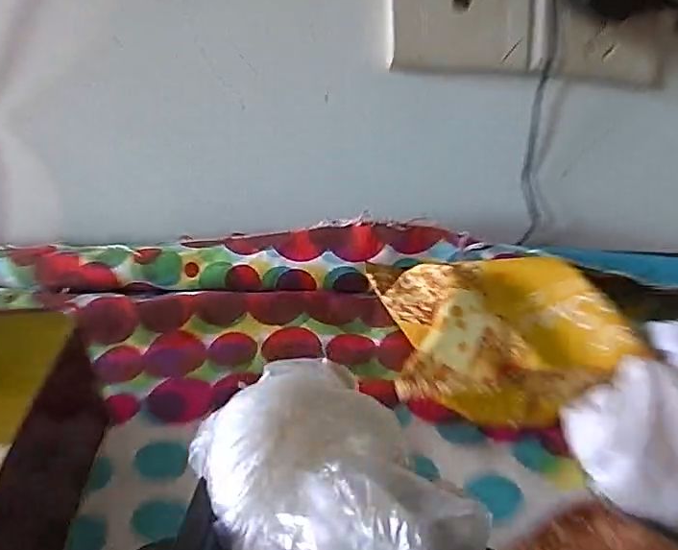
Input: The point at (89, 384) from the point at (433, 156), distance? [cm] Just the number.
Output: 23.5
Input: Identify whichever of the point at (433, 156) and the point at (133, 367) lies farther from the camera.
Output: point at (433, 156)
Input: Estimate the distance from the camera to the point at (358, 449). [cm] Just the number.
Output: 10.3
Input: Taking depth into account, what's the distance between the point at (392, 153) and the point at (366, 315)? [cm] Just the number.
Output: 10.5
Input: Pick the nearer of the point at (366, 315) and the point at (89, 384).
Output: point at (89, 384)
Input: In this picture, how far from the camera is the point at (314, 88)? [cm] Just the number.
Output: 33.2
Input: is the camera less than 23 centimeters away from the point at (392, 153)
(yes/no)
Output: No
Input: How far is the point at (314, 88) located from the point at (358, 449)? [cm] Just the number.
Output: 26.9
